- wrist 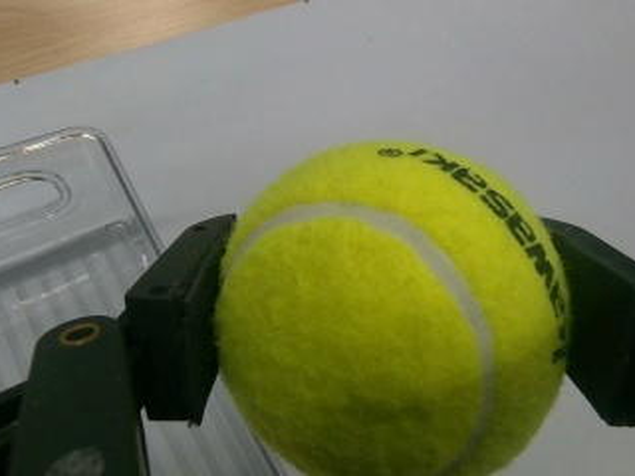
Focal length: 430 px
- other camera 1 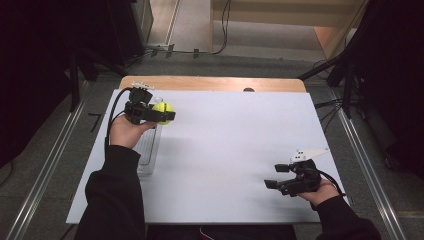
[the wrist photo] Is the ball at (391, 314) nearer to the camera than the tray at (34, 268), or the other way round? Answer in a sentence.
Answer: In the comparison between the tray at (34, 268) and the ball at (391, 314), the closer to the camera is the ball.
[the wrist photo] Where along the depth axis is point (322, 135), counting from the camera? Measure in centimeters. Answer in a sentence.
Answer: Point (322, 135) is at a depth of 28.0cm.
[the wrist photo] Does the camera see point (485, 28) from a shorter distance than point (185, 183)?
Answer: No
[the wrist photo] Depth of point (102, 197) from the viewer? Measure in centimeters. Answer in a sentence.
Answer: The photo places point (102, 197) at a depth of 23.6cm.
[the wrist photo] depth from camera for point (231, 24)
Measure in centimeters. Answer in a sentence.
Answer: The depth of point (231, 24) is 30.4cm.
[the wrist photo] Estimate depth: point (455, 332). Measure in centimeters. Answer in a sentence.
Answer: Point (455, 332) is at a depth of 5.4cm.
